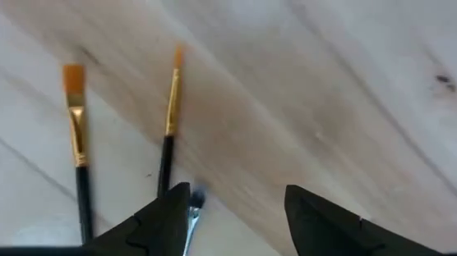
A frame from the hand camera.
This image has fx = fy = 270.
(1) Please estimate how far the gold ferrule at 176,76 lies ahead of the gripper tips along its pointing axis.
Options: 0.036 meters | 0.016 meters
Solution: 0.016 meters
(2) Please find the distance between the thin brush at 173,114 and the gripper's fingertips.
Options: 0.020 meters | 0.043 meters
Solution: 0.043 meters
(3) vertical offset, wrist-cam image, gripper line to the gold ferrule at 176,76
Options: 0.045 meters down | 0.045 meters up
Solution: 0.045 meters up
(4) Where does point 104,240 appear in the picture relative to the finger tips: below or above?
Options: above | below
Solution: below
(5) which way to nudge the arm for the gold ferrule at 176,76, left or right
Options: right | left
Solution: left
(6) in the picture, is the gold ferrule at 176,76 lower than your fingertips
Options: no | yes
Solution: no
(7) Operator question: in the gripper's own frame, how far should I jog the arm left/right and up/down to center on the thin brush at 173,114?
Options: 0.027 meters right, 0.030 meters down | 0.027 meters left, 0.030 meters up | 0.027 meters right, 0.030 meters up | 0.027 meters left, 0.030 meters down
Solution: 0.027 meters left, 0.030 meters up
